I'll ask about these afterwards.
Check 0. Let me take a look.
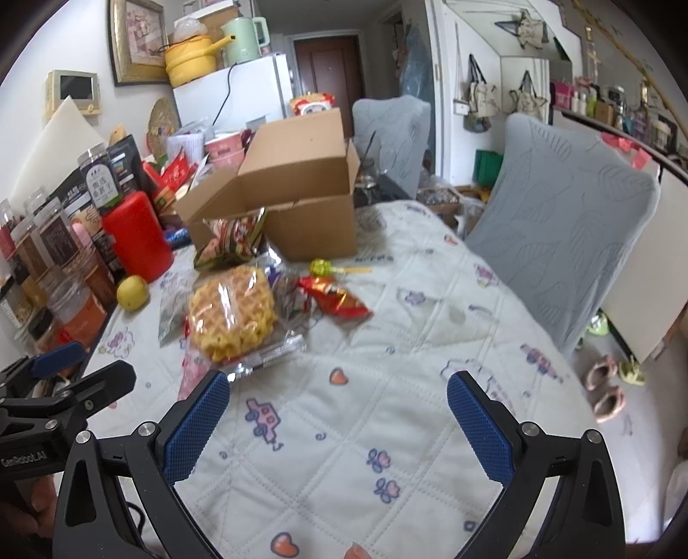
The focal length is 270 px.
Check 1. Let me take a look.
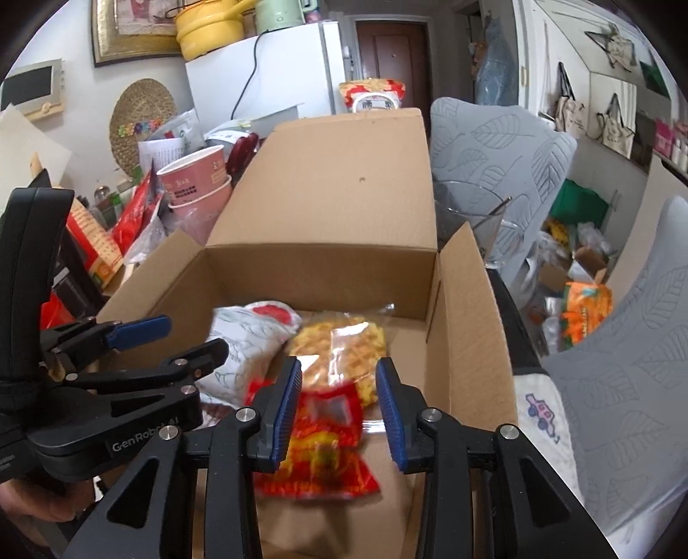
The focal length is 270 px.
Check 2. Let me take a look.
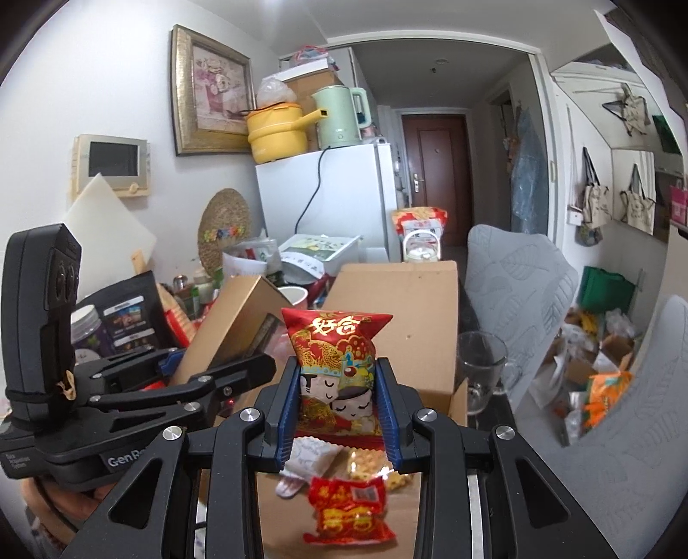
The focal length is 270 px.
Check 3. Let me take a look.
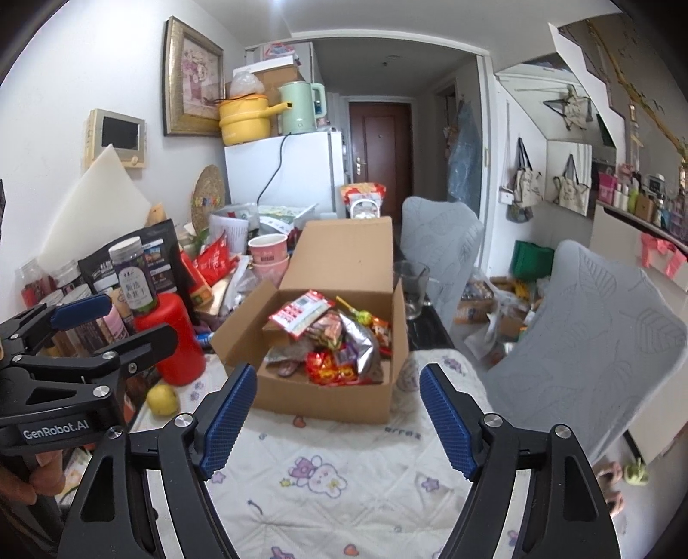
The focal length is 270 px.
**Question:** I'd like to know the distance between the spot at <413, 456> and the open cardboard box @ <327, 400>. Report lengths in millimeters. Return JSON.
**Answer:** {"estimate_mm": 137}

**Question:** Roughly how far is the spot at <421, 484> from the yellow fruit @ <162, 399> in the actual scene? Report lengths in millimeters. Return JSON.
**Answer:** {"estimate_mm": 393}

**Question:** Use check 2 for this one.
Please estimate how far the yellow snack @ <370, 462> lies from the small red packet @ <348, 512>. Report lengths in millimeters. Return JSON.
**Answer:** {"estimate_mm": 71}

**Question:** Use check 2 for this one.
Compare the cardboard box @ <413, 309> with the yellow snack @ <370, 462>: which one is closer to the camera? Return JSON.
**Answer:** {"estimate": "yellow snack"}

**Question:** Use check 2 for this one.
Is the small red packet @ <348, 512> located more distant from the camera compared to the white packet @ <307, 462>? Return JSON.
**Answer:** {"estimate": false}

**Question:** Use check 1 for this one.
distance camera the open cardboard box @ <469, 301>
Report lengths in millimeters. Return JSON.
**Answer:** {"estimate_mm": 132}

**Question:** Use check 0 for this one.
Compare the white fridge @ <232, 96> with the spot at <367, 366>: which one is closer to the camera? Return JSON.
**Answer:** {"estimate": "spot at <367, 366>"}

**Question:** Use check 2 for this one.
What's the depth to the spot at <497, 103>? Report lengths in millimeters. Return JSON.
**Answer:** {"estimate_mm": 1883}

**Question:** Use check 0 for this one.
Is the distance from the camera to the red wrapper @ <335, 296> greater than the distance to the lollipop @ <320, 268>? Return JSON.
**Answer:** {"estimate": false}

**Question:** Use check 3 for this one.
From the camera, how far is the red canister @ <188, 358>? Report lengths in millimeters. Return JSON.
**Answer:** {"estimate_mm": 406}

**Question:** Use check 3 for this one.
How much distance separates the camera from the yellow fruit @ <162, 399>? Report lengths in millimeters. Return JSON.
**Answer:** {"estimate_mm": 331}

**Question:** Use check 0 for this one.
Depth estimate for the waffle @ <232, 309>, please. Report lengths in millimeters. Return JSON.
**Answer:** {"estimate_mm": 213}

